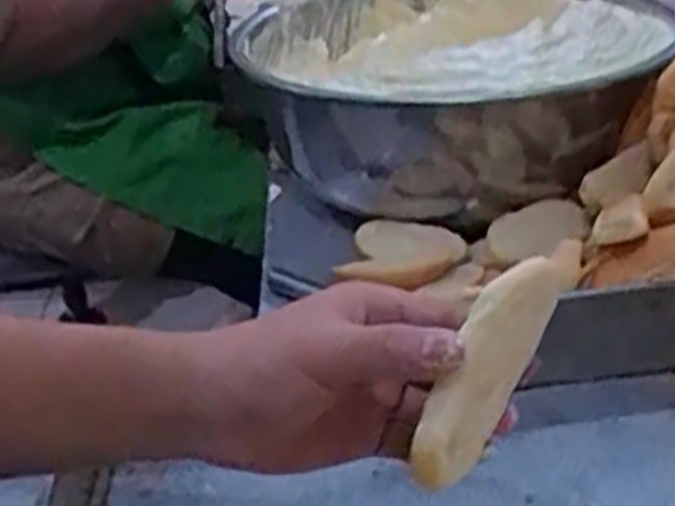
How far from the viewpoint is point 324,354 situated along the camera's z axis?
1.316 ft

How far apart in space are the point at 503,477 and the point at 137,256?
2.117ft

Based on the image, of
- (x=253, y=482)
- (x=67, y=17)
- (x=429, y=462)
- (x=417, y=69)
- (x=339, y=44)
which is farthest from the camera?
(x=67, y=17)

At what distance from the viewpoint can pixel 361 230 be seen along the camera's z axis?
2.632ft

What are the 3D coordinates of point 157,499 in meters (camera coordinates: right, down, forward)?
(-0.095, 0.131, 0.569)

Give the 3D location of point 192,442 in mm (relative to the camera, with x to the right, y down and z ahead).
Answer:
(-59, 77, 432)

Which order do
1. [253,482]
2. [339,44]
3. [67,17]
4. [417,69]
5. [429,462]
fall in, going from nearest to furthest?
[429,462] < [253,482] < [417,69] < [339,44] < [67,17]

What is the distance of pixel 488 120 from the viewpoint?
0.759m

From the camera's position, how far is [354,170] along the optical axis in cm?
79.1

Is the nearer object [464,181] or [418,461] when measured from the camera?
[418,461]

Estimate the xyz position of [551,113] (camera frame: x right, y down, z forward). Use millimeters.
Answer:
(152, -100, 738)

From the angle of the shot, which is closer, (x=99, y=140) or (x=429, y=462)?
(x=429, y=462)

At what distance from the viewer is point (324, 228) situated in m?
0.836

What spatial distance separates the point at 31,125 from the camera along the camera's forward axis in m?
1.113

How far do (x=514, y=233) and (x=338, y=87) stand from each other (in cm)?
17.4

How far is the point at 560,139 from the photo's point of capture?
2.467ft

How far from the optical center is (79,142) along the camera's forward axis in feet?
3.656

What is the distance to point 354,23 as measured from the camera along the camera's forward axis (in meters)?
1.004

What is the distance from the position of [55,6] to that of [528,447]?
0.742 meters

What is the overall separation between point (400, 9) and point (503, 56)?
267 millimetres

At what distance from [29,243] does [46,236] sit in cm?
2.4

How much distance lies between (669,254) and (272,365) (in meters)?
0.325

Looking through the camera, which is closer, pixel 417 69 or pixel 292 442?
pixel 292 442
